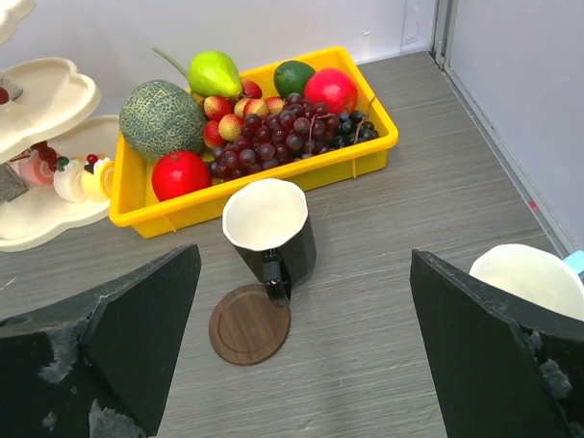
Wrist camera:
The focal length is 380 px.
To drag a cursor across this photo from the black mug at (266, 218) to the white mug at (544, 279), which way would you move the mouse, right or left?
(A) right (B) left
A

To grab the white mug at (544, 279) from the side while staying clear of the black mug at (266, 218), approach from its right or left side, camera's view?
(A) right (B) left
A

